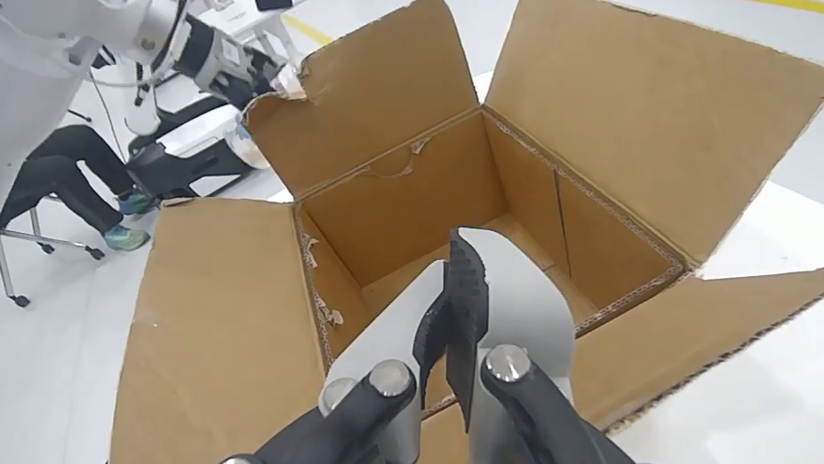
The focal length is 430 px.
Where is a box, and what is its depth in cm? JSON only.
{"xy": [612, 150], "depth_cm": 31.7}
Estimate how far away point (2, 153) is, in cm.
36.9
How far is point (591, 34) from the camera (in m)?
0.325
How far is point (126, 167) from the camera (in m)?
2.068
